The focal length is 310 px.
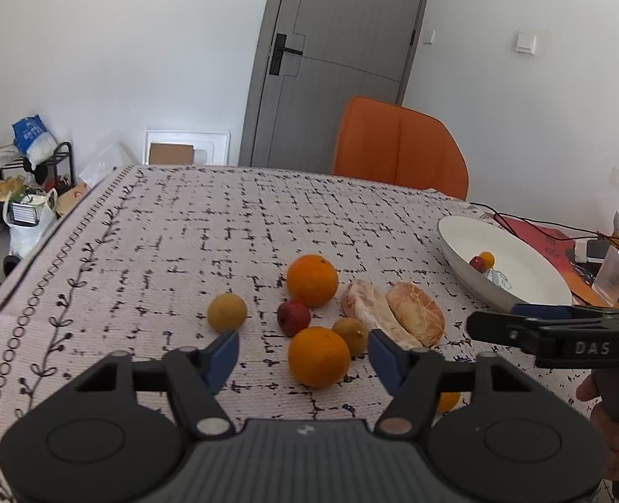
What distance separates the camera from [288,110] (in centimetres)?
155.2

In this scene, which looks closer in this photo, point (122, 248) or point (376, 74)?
point (122, 248)

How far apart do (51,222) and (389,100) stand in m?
1.920

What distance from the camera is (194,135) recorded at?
148.7cm

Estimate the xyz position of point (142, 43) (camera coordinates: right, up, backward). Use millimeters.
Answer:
(-839, 1063, -1157)

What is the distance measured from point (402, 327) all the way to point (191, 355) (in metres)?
0.174

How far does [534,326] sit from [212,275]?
0.755 feet

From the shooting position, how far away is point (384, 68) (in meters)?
1.527

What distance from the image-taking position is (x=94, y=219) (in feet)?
0.896

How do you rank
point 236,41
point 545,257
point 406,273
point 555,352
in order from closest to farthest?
1. point 555,352
2. point 406,273
3. point 545,257
4. point 236,41

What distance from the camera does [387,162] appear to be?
2.736 ft

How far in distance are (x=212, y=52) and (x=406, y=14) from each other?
110.4cm

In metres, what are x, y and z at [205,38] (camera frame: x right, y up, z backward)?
(-0.513, 1.075, -1.243)

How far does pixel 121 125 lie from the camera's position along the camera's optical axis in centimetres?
134.9

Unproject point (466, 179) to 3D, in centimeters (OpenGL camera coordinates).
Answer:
(48.4, 22.6, -86.3)

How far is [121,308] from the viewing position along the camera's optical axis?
188 mm

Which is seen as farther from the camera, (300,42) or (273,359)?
(300,42)

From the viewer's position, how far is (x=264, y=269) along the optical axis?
265mm

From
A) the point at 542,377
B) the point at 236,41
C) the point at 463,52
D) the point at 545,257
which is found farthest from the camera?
the point at 236,41

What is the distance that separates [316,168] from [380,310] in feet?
5.312

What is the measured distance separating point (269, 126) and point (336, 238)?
4.664 feet

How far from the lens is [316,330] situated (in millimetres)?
178

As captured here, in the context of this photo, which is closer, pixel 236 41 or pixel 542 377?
pixel 542 377
